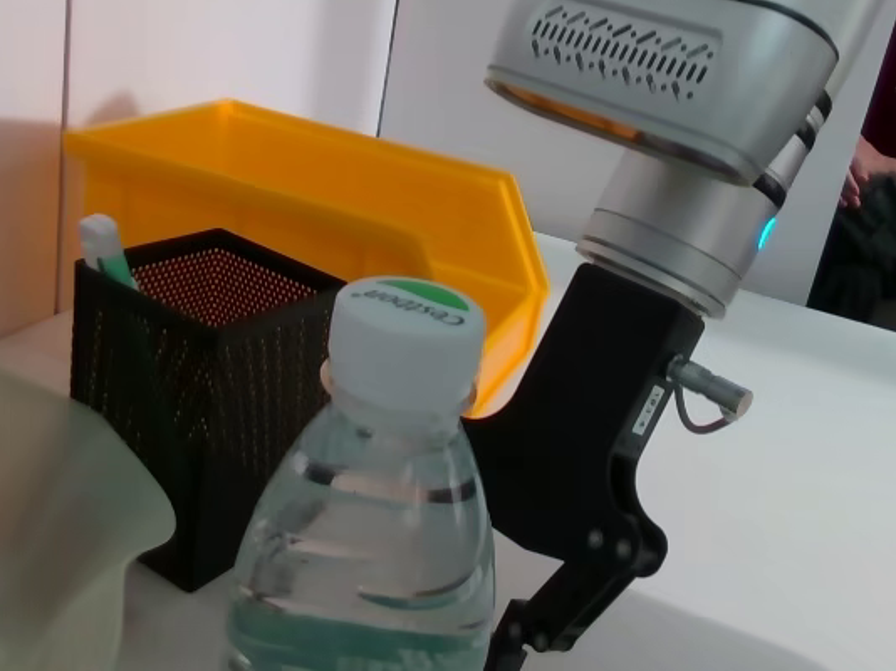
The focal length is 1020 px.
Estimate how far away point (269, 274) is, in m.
0.414
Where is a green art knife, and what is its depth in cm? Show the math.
Position in the image: (104, 249)
Edge pixels: (91, 215), (112, 278)
Size in pixels = sqrt((112 - 91)**2 + (278 - 215)**2) = 66 px
Real size ~ 2.4 cm
Depth = focal length * real size / size in pixels = 1020 * 2.4 / 66 = 37.1 cm
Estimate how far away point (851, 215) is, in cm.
187.5
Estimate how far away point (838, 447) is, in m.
0.594
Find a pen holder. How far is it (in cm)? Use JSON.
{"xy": [197, 371], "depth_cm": 34.8}
